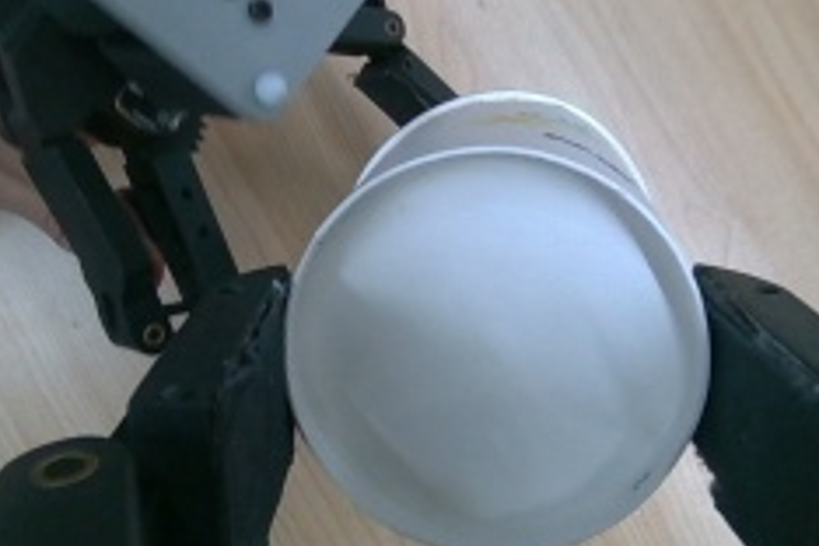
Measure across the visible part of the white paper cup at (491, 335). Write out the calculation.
Real size ≈ 4.9 cm
Edge pixels: (309, 436), (668, 238)
Size in pixels = √((668 − 309)² + (436 − 238)²) = 410 px
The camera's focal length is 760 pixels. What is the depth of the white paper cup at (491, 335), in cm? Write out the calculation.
Distance = focal length × real size / size in pixels = 760 × 4.9 / 410 = 9.1 cm
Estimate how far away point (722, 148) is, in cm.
31.2
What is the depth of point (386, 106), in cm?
23.5
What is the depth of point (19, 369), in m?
0.325
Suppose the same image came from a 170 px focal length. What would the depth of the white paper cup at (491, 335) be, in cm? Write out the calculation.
Distance = focal length × real size / size in pixels = 170 × 4.9 / 410 = 2.0 cm
